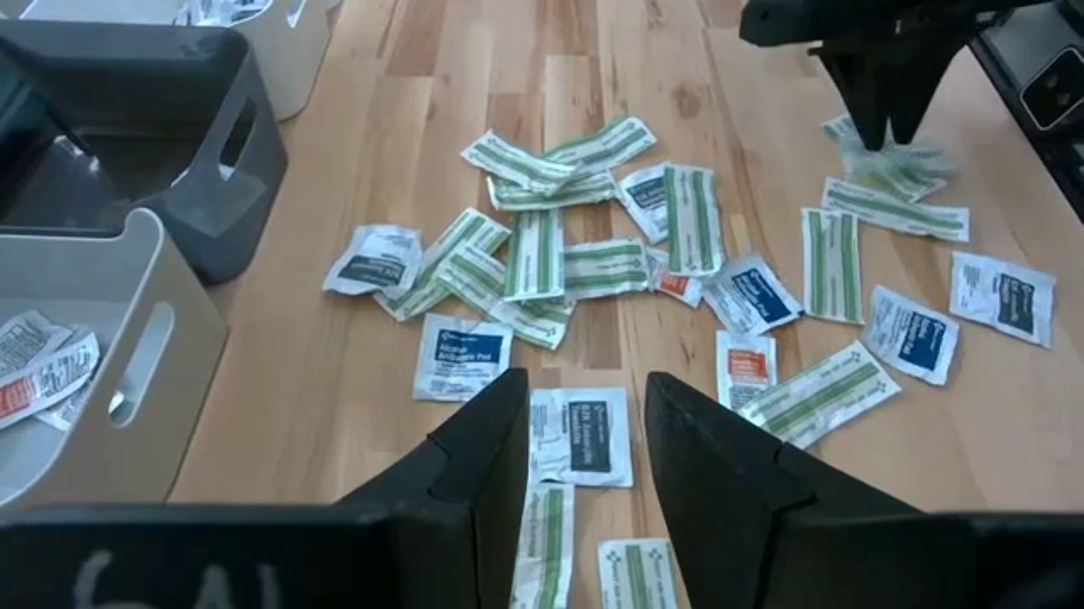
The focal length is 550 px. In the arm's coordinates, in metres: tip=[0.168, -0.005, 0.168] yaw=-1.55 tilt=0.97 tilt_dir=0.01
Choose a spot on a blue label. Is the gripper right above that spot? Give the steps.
Blue label: at (464, 347)
Where the gripper would land: (565, 568)
Gap right in the picture ~ -0.054 m
Gap up in the picture ~ 0.112 m
Picture right, in the arm's axes = (cos(yaw), sin(yaw)) = (cos(-1.55), sin(-1.55)) = (0.021, -1.000)
Picture up, in the arm's axes = (-sin(yaw), cos(yaw)) = (1.000, 0.021)
Move = gap right * picture right + gap up * picture up = -0.054 * (0.021, -1.000) + 0.112 * (1.000, 0.021) = (0.111, 0.056) m
Goal = tip + move = (0.168, -0.005) + (0.111, 0.056) = (0.279, 0.051) m
Distance to move = sqrt(0.111**2 + 0.056**2) = 0.124 m
Lined up (within 0.02 m)? 0.124 >= 0.02, so no
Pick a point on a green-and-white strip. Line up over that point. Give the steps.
Green-and-white strip: at (830, 227)
Where the gripper would land: (565, 568)
Gap right in the picture ~ 0.177 m
Gap up in the picture ~ 0.201 m
Picture right, in the arm's axes = (cos(yaw), sin(yaw)) = (cos(-1.55), sin(-1.55)) = (0.021, -1.000)
Picture up, in the arm's axes = (-sin(yaw), cos(yaw)) = (1.000, 0.021)
Move = gap right * picture right + gap up * picture up = 0.177 * (0.021, -1.000) + 0.201 * (1.000, 0.021) = (0.205, -0.173) m
Goal = tip + move = (0.168, -0.005) + (0.205, -0.173) = (0.373, -0.178) m
Distance to move = sqrt(0.205**2 + (-0.173)**2) = 0.268 m
Lined up already (within 0.02 m)? 0.268 >= 0.02, so no
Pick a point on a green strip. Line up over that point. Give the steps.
Green strip: at (840, 388)
Where the gripper would land: (565, 568)
Gap right in the picture ~ 0.153 m
Gap up in the picture ~ 0.089 m
Picture right, in the arm's axes = (cos(yaw), sin(yaw)) = (cos(-1.55), sin(-1.55)) = (0.021, -1.000)
Picture up, in the arm's axes = (-sin(yaw), cos(yaw)) = (1.000, 0.021)
Move = gap right * picture right + gap up * picture up = 0.153 * (0.021, -1.000) + 0.089 * (1.000, 0.021) = (0.092, -0.151) m
Goal = tip + move = (0.168, -0.005) + (0.092, -0.151) = (0.260, -0.156) m
Distance to move = sqrt(0.092**2 + (-0.151)**2) = 0.177 m
Lined up already (within 0.02 m)? 0.177 >= 0.02, so no
